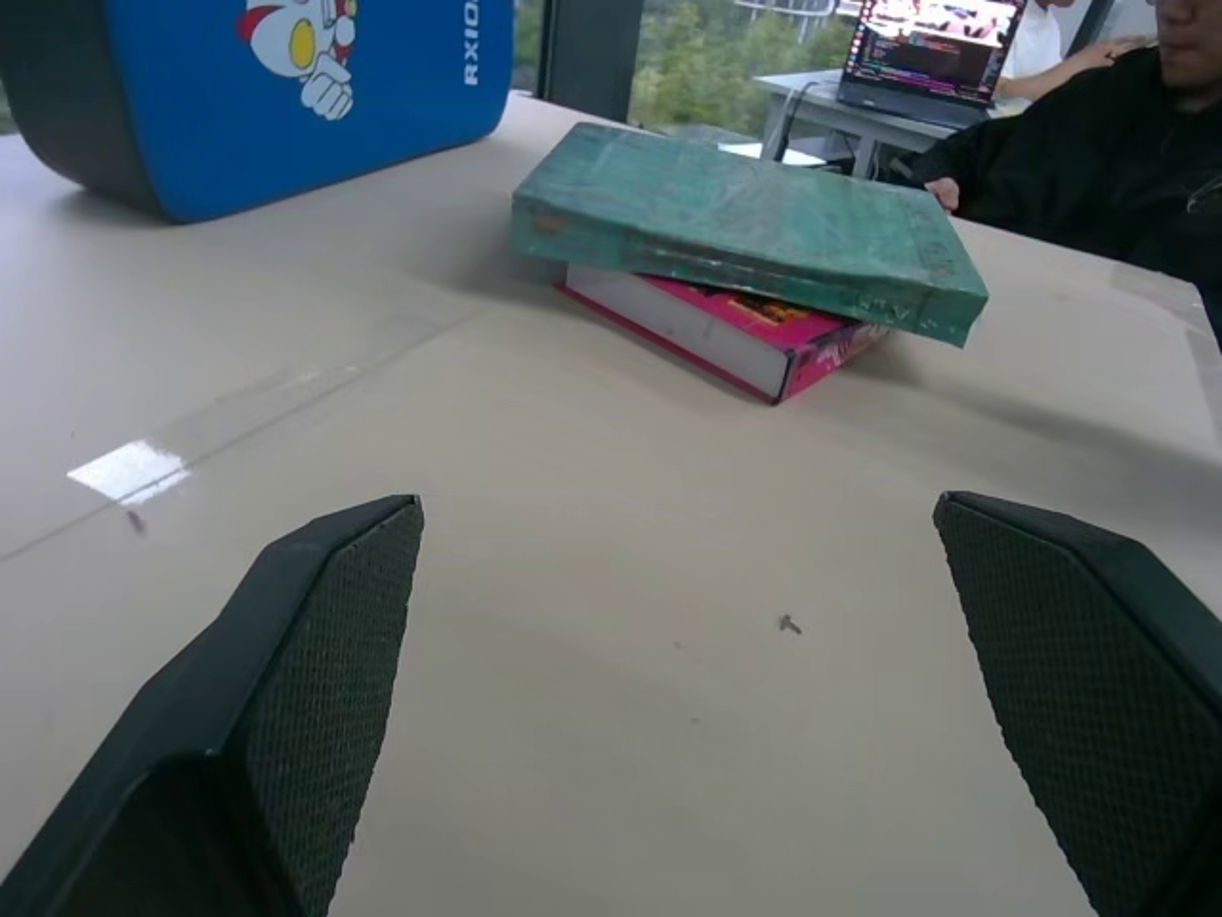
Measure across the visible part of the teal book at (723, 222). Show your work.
Actual size: about 22.6 cm
Edges: (525, 180), (981, 277)
Apparent size = sqrt((981 - 525)^2 + (277 - 180)^2) = 466 px
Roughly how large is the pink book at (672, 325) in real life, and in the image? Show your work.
Actual size: about 13.2 cm
Edges: (585, 303), (836, 367)
Apparent size = sqrt((836 - 585)^2 + (367 - 303)^2) = 259 px
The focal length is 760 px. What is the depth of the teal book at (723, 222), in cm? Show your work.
Distance = focal length * actual size / apparent size = 760 * 22.6 / 466 = 36.9 cm
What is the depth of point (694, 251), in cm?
35.4
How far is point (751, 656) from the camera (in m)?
0.22
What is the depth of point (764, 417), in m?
0.33
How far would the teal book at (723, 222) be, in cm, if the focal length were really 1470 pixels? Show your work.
Distance = focal length * actual size / apparent size = 1470 * 22.6 / 466 = 71.3 cm
